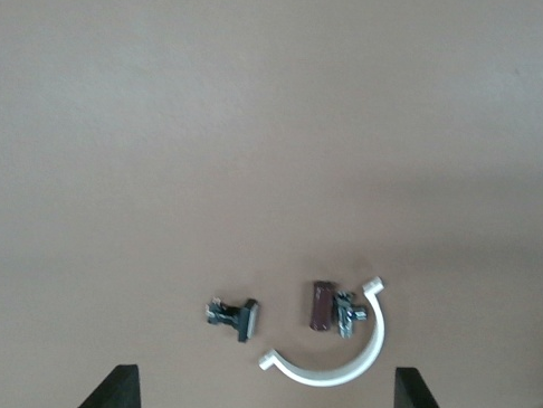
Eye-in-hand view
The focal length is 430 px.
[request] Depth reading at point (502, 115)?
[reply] About 52.3 cm
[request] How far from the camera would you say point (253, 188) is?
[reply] About 55.5 cm
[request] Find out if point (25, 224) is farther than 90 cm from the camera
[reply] No
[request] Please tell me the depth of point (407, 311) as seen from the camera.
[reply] About 57.1 cm
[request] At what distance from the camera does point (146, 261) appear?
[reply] About 57.8 cm
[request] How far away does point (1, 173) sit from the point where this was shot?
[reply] About 56.7 cm
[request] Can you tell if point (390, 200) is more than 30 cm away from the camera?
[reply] Yes
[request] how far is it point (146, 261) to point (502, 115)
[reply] About 48.8 cm
